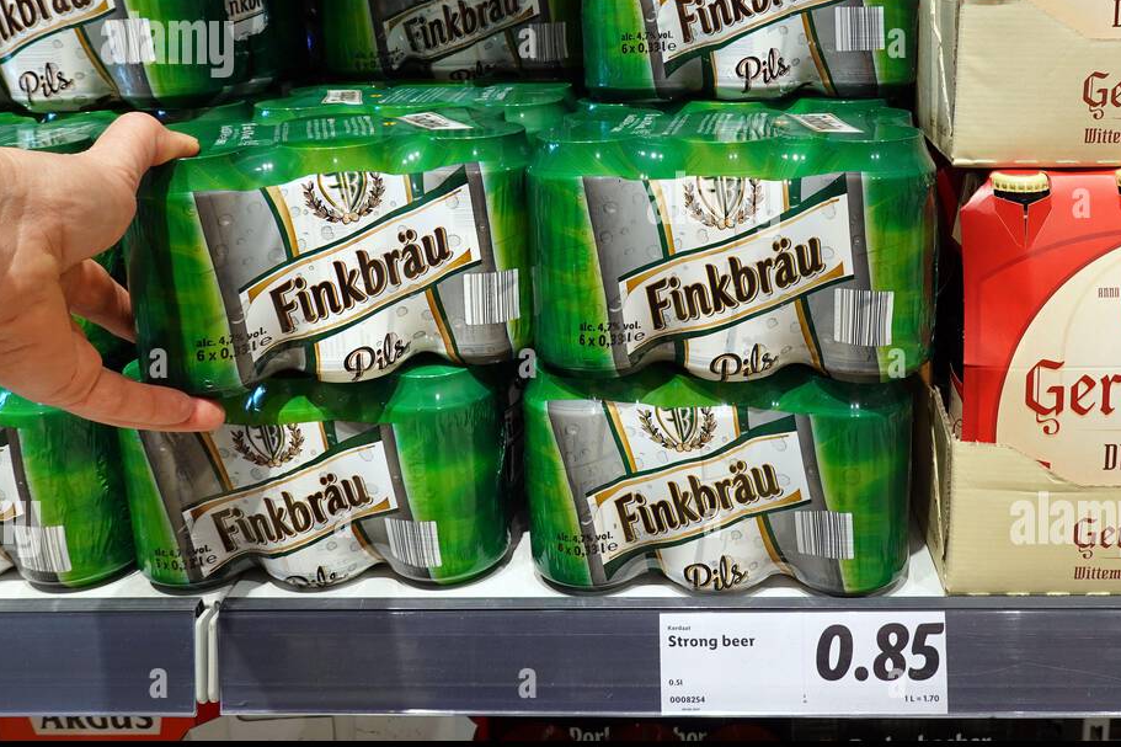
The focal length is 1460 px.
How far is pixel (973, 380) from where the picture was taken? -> 29.1 inches
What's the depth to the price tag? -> 29.1 inches
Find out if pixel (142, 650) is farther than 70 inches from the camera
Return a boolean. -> false
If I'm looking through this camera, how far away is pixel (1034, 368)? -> 28.9 inches
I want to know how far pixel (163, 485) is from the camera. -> 29.6 inches
